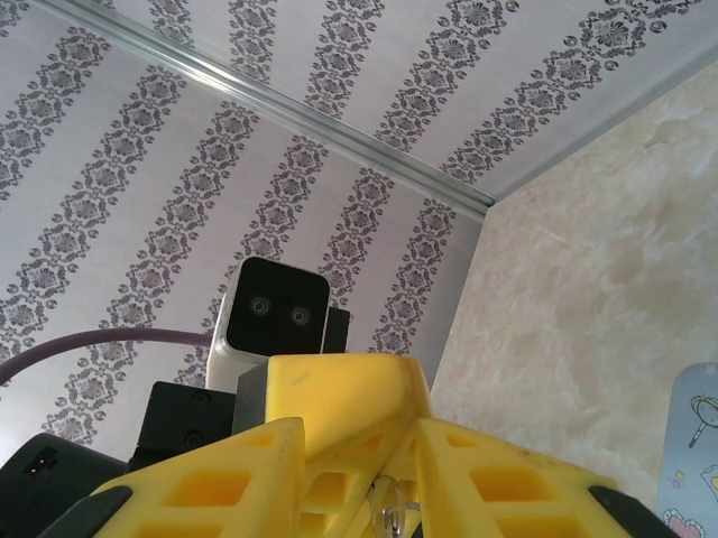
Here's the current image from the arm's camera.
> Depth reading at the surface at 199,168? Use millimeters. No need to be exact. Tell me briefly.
Along the camera's viewing axis, the surface at 199,168 is 741 millimeters out.
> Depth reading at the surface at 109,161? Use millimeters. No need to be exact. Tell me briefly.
Along the camera's viewing axis, the surface at 109,161 is 707 millimeters out.
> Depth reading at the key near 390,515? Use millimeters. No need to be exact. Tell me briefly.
Along the camera's viewing axis, the key near 390,515 is 104 millimeters out.
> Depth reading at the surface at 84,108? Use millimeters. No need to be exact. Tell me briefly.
Along the camera's viewing axis, the surface at 84,108 is 714 millimeters out.
